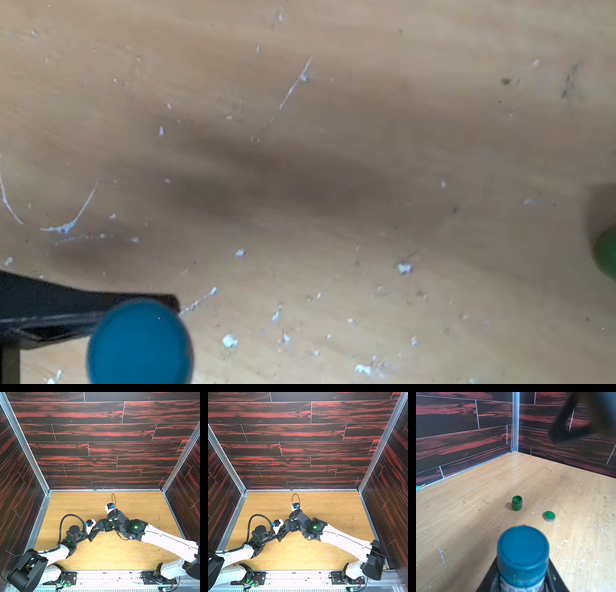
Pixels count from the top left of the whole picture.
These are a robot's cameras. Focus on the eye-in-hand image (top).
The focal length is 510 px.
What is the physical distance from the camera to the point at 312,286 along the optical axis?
0.345 m

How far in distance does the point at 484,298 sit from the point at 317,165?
0.123 m

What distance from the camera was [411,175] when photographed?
364mm

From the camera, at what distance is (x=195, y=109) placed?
1.262 feet

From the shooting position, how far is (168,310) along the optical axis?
0.157 m

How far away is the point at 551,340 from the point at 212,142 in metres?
0.232

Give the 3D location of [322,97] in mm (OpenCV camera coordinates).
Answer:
(8, -66, 383)

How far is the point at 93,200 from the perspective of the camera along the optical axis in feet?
1.198

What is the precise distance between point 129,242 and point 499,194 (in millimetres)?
245

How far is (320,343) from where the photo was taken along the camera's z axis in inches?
13.21

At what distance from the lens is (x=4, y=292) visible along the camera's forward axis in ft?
0.517

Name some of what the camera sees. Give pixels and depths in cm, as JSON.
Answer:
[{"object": "lid", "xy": [141, 358], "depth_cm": 15.0}]

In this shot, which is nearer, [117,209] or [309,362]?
[309,362]

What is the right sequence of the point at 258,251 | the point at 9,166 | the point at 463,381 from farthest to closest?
1. the point at 9,166
2. the point at 258,251
3. the point at 463,381

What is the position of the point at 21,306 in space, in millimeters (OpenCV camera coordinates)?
(-97, 37, 158)

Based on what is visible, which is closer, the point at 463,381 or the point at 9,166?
the point at 463,381

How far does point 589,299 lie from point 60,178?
13.89 inches

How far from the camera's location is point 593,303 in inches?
13.44
